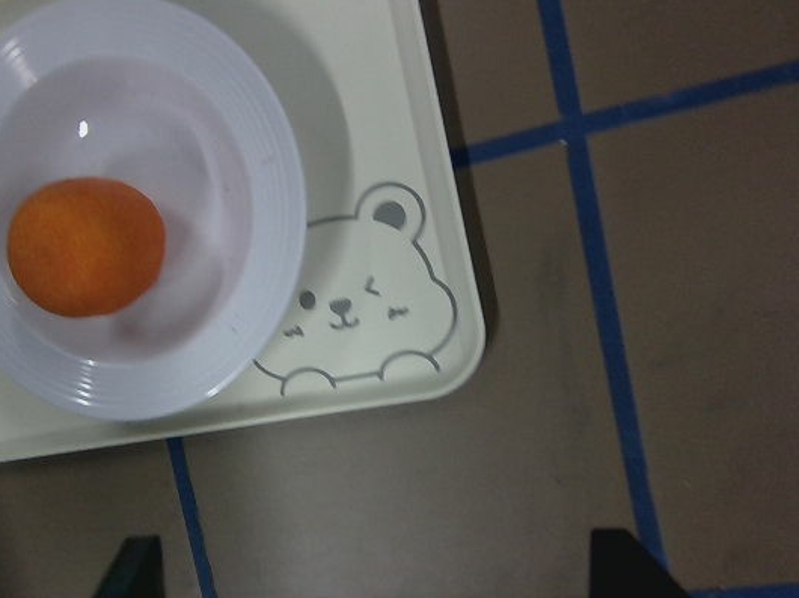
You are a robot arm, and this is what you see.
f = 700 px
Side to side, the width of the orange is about seven centimetres.
